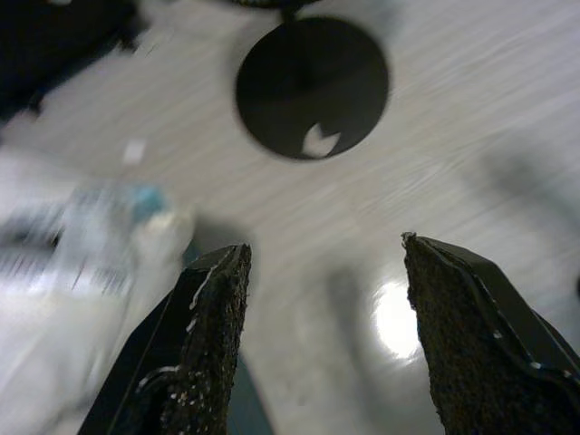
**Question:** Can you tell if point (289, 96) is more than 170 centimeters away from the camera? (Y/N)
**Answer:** N.

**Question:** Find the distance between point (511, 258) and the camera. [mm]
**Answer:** 611 millimeters.

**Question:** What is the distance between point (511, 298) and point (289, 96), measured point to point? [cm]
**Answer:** 75.5 centimeters.

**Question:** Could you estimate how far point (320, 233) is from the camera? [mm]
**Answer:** 689 millimeters.

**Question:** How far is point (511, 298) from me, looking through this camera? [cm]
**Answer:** 6.9 centimeters.

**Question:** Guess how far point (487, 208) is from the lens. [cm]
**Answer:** 63.3 centimeters.

